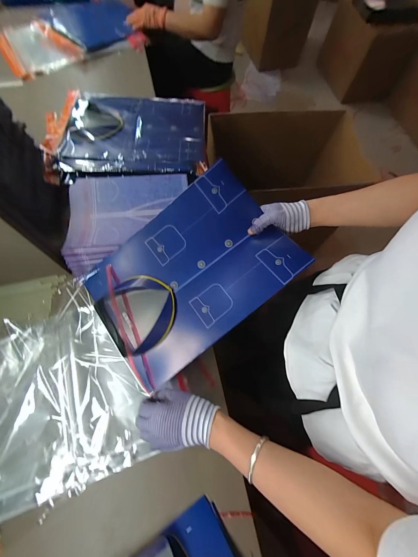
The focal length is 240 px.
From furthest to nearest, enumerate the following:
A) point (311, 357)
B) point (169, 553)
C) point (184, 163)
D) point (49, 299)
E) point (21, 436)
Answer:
point (184, 163) > point (49, 299) > point (21, 436) > point (169, 553) > point (311, 357)

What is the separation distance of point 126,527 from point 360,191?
0.698m

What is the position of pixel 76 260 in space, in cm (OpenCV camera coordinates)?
(-29.6, -3.9, 53.1)

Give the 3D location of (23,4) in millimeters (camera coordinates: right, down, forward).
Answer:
(-931, -1376, 1195)

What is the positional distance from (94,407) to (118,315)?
0.179m

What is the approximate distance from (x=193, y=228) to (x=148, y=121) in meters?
0.449

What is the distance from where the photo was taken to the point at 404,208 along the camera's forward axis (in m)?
0.377

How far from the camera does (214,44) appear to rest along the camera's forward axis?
1174 millimetres

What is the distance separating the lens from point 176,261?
490 mm

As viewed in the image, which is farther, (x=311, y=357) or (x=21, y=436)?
(x=21, y=436)

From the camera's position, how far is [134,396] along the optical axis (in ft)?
1.559

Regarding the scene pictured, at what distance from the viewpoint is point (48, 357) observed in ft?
1.642

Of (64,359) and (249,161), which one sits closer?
(64,359)

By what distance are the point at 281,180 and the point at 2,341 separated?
1311 mm

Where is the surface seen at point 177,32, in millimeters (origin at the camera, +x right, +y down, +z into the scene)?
(-144, -1133, 1097)

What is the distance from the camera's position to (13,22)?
3.873ft

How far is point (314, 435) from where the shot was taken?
0.357 metres

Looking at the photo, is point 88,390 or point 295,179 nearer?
point 88,390

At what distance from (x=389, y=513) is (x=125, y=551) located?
1.370 feet

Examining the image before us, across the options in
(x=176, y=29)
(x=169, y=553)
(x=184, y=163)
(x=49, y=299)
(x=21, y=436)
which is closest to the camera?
(x=169, y=553)

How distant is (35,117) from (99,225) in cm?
90.0

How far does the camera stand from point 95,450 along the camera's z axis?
441 millimetres

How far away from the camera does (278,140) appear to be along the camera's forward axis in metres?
1.123
